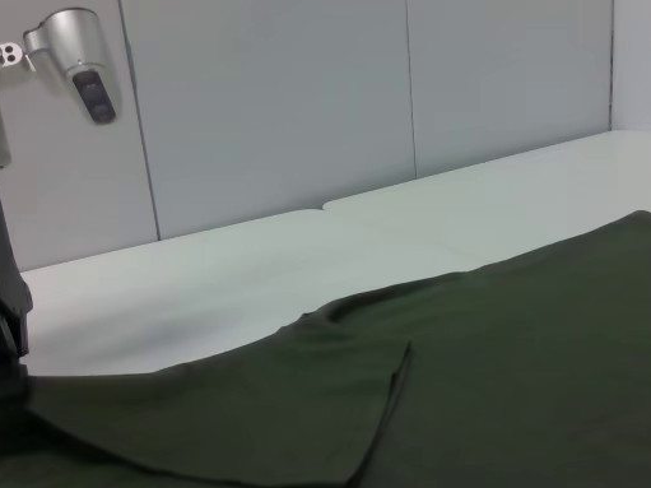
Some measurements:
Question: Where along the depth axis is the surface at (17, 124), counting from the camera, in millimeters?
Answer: About 804 mm.

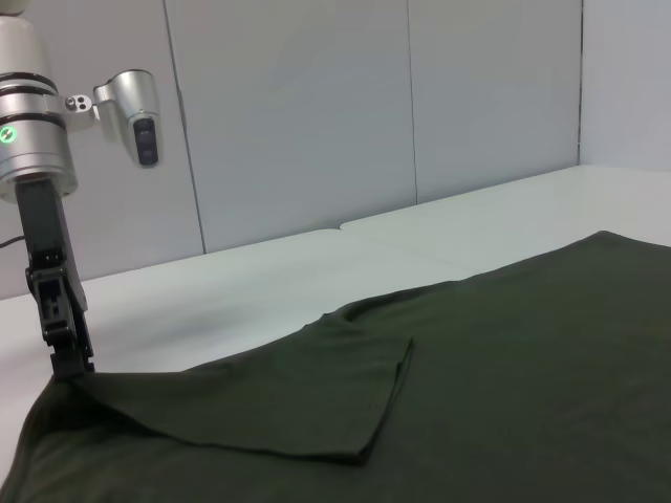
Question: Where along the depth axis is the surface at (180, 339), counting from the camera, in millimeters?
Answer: About 604 mm.

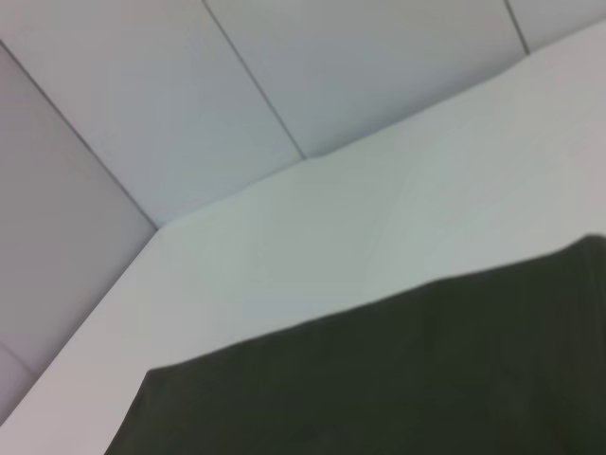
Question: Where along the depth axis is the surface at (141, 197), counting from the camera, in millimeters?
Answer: About 1149 mm.

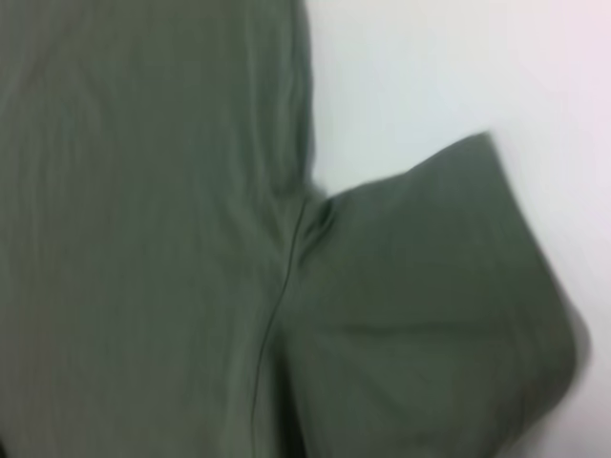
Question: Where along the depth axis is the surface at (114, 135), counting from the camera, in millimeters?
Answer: About 386 mm.

